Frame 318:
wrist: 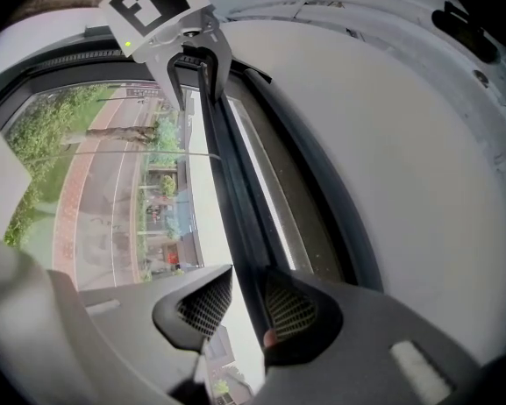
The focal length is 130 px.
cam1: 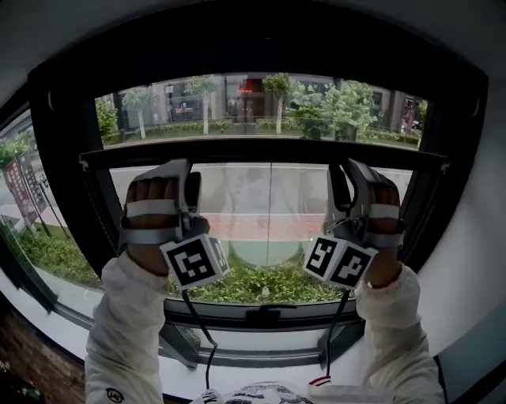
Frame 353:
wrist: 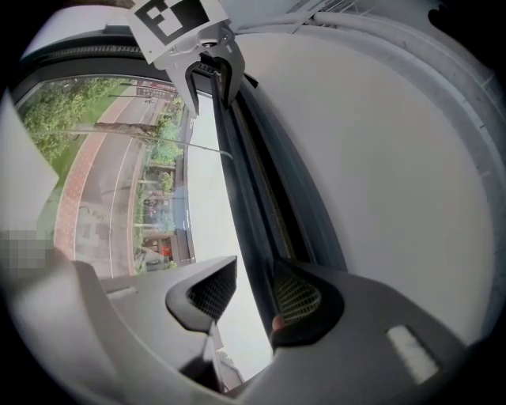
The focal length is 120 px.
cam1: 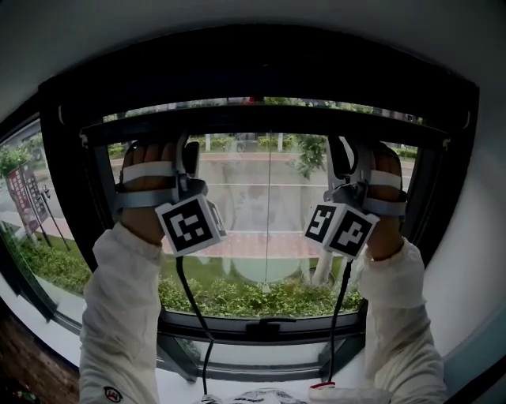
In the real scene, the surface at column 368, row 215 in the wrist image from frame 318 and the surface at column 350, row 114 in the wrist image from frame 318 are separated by 22.1cm, point to point.
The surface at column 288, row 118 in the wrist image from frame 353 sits 27.2cm from the camera.
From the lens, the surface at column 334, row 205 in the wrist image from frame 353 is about 19.9cm away.
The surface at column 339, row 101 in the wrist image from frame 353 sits 17.0cm from the camera.
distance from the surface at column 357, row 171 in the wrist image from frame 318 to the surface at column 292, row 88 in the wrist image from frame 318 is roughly 32.7cm
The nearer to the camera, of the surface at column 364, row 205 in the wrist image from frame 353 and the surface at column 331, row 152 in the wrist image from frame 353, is the surface at column 364, row 205 in the wrist image from frame 353.
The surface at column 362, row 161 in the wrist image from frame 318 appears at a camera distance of 22.4cm.
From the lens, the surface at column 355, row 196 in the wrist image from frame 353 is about 16.8cm away.
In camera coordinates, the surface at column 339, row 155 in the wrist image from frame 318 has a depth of 26.4cm.
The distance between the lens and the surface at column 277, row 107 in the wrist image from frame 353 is 29.6cm.
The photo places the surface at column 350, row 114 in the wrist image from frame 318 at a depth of 22.1cm.
